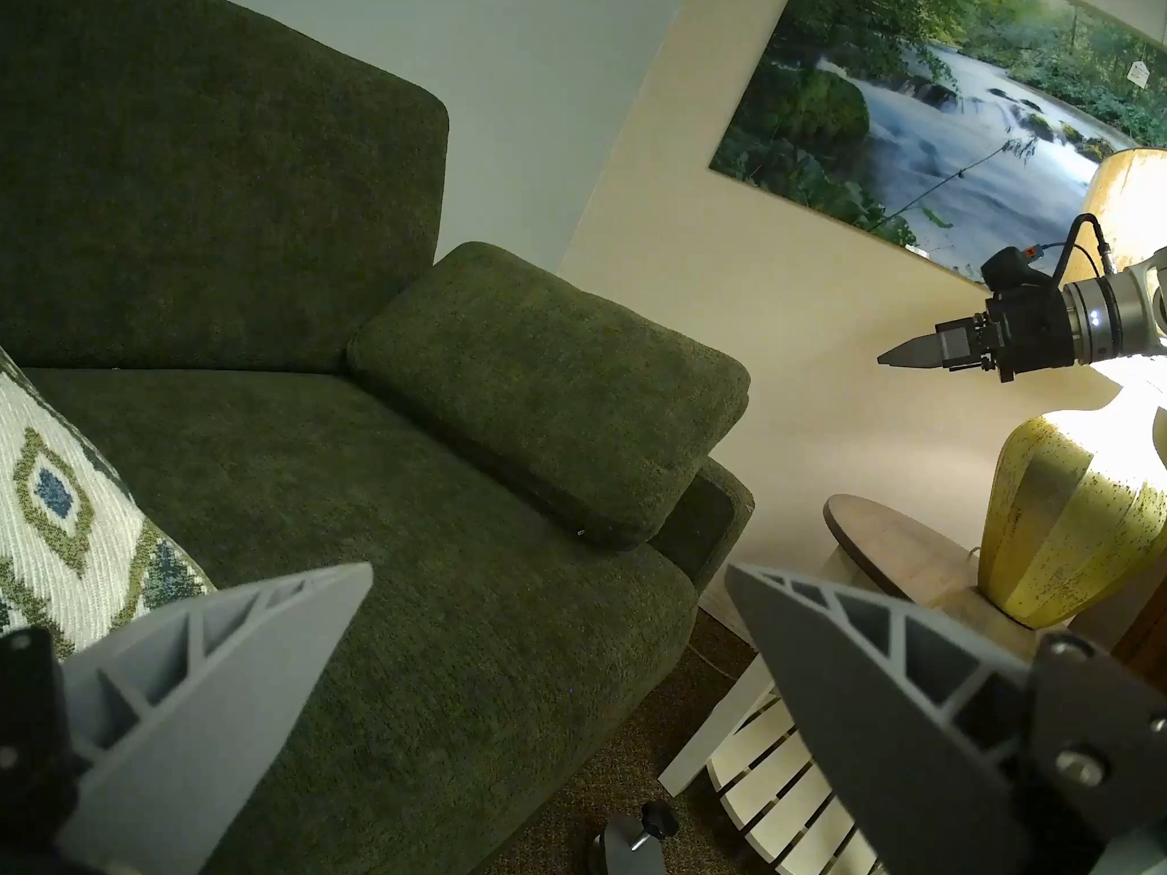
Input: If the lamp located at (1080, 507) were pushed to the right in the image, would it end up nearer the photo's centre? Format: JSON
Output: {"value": "no"}
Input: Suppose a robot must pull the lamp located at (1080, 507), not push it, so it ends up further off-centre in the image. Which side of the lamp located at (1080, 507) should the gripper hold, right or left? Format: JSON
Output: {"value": "right"}
